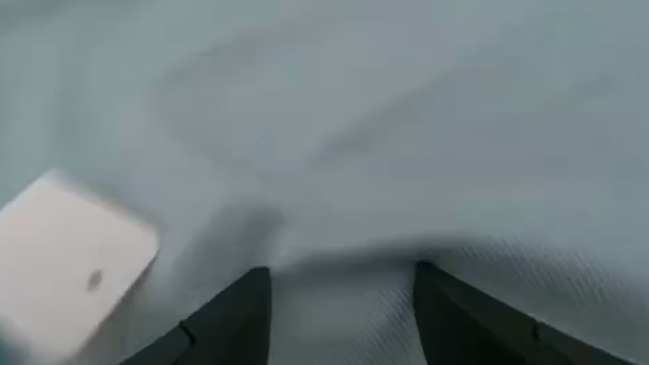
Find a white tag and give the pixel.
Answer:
(41, 270)

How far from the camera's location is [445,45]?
119mm

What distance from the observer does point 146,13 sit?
0.128 m

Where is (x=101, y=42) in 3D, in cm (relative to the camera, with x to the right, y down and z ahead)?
(-6.3, -4.0, 12.7)

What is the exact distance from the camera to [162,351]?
63mm

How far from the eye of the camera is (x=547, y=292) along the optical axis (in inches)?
3.97

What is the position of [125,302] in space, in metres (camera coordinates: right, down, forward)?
(-0.050, 0.030, 0.109)

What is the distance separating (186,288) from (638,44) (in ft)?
0.407

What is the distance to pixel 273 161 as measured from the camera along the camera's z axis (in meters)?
0.116

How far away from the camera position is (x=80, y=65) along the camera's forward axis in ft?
0.415

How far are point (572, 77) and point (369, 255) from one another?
6.6 centimetres

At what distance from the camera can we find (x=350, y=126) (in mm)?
117

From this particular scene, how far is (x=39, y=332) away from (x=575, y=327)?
123 mm

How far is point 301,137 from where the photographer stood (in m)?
0.117

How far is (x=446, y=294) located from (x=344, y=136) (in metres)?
0.048

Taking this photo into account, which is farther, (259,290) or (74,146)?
(74,146)

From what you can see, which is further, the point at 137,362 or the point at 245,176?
the point at 245,176

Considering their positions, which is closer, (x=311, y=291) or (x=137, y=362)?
(x=137, y=362)
